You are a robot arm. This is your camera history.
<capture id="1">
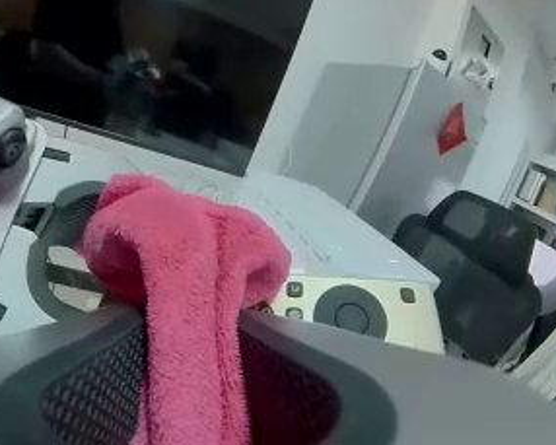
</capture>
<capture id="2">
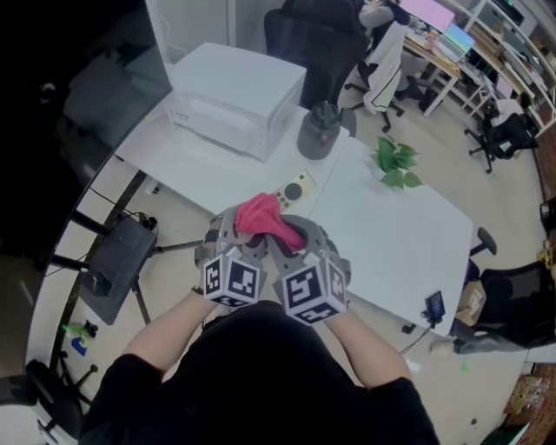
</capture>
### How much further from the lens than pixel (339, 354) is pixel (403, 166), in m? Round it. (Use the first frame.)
0.91

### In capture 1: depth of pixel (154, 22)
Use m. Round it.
0.42

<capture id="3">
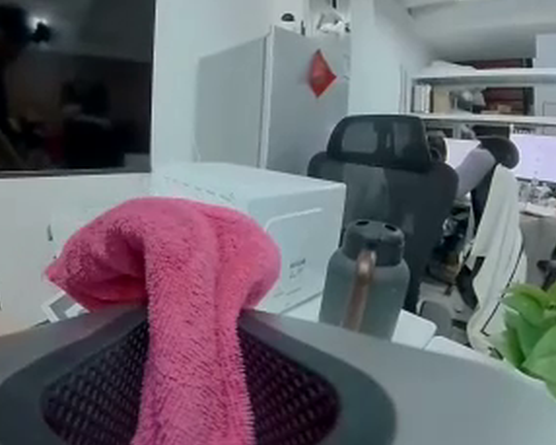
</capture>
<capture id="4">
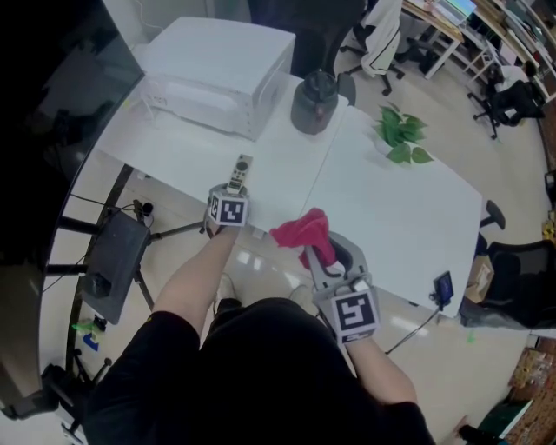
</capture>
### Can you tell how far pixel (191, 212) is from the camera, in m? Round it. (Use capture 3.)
0.11

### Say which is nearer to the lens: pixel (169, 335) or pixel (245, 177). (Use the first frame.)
pixel (169, 335)

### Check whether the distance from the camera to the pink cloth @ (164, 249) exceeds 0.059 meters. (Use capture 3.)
yep

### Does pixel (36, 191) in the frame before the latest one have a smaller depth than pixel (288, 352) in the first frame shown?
nope

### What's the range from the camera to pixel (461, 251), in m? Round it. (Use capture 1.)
0.93

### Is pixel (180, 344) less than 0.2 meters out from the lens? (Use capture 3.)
yep

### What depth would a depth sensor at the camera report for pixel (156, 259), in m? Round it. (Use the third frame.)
0.09

